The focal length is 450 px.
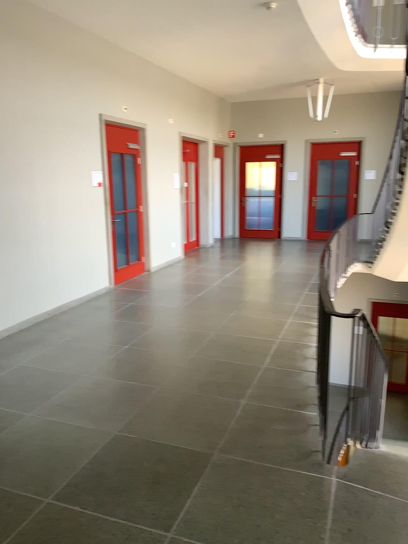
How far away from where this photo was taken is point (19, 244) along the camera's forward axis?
16.0 feet

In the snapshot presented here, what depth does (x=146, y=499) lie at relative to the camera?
2.31 m

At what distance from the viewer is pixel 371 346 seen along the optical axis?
9.73ft

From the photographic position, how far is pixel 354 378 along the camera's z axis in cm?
311

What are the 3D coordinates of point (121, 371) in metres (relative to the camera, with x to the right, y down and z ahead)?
(-0.69, 0.90, 3.83)

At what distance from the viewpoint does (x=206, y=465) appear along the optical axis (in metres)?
2.59

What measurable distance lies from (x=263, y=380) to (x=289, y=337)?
103 centimetres

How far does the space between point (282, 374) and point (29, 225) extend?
3.13 meters

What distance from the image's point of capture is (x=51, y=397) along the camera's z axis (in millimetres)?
3395

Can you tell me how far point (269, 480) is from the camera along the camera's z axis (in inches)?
96.8

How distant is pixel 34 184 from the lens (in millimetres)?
4980

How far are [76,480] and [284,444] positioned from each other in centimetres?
123

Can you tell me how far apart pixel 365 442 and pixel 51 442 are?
86.5 inches

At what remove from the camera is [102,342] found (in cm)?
450

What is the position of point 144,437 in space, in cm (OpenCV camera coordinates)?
(-37, 109, 287)

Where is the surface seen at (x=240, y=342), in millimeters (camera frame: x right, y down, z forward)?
(367, 755, 4492)

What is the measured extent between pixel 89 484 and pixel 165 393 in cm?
110

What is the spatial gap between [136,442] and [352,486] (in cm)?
128
